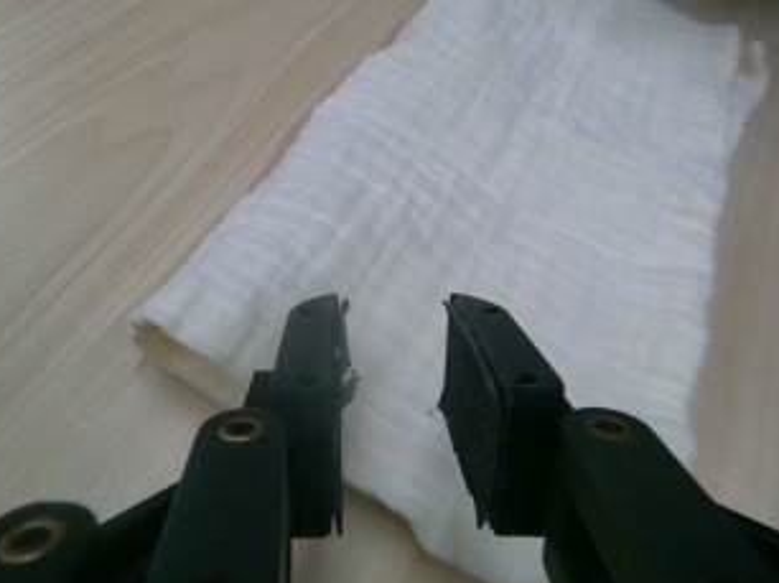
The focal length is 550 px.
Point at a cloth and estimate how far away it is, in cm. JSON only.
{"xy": [500, 171], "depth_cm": 19.2}
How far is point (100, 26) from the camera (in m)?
0.207
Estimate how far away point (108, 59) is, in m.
0.198
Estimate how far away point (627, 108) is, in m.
0.225
